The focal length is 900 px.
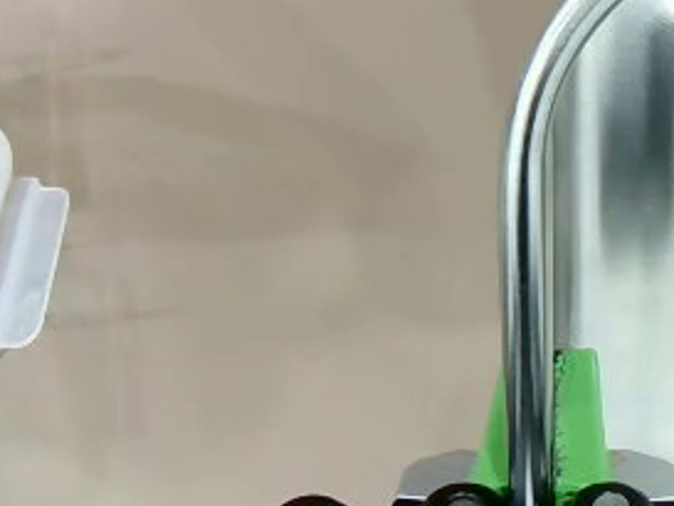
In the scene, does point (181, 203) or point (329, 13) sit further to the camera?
point (181, 203)

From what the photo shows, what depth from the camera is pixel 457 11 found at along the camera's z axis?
331 mm

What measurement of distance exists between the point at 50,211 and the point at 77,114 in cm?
7.4

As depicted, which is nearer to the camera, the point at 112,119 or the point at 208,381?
the point at 112,119

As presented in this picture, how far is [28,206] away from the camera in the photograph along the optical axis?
0.301 m

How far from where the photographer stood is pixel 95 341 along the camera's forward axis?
406 millimetres

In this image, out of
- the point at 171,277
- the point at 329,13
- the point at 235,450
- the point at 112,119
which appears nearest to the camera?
the point at 329,13

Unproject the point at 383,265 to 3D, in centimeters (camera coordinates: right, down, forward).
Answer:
(1.9, 0.5, 37.7)

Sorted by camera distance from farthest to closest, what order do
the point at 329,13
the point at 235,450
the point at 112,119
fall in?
the point at 235,450 > the point at 112,119 > the point at 329,13

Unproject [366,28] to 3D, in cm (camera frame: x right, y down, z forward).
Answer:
(1.0, -8.6, 33.7)

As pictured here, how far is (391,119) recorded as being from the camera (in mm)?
351

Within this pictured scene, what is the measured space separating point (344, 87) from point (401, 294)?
93mm

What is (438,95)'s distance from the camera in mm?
345

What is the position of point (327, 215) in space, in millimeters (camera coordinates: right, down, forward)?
(-4, -15, 370)

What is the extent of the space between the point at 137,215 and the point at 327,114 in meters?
0.094

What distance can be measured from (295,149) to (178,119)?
4.9 cm

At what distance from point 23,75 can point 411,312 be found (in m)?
0.193

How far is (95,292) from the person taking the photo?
1.295 feet

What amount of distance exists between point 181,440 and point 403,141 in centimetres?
18.3

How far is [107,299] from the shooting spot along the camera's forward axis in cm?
39.6

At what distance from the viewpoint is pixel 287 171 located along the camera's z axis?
36.3 cm

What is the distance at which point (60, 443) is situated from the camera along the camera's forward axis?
43.2cm

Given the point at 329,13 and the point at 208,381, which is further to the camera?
the point at 208,381
